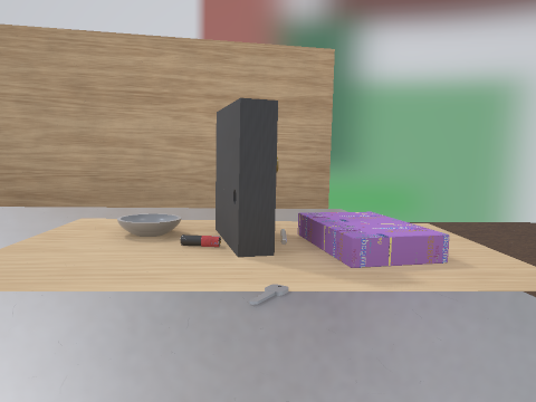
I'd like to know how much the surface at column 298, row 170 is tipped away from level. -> roughly 90°
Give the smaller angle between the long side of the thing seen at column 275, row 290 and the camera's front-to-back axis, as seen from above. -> roughly 32°
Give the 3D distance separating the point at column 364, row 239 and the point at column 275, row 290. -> roughly 139 mm
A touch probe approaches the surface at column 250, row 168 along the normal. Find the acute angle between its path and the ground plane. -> roughly 0°
